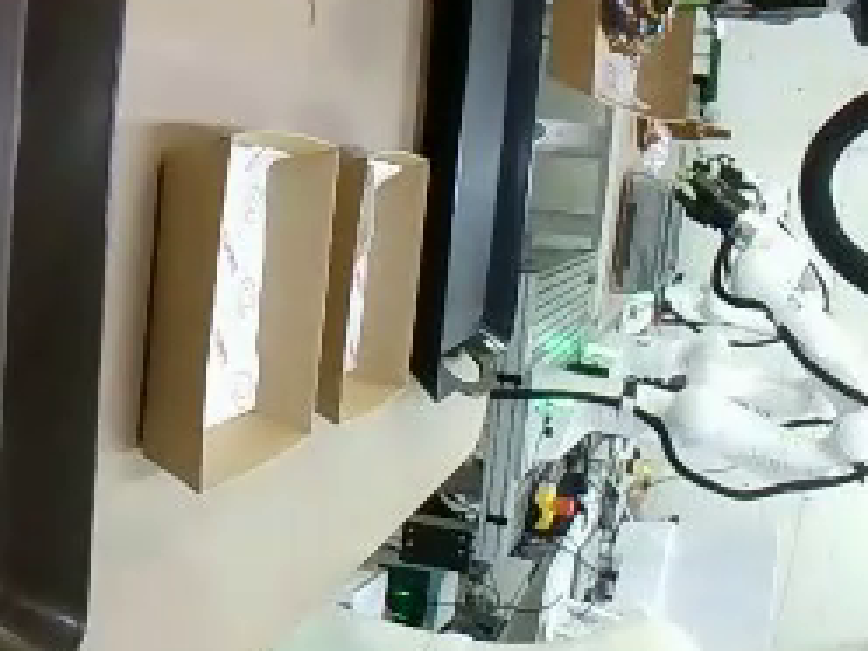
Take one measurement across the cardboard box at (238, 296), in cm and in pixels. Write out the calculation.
Physical span ≈ 15.4 cm
Endpoints: (220, 479), (254, 135)
Apparent span = √((254 − 220)² + (479 − 135)²) = 346 px
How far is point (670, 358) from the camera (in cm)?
292.9
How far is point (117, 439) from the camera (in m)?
0.493
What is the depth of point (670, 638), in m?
1.092
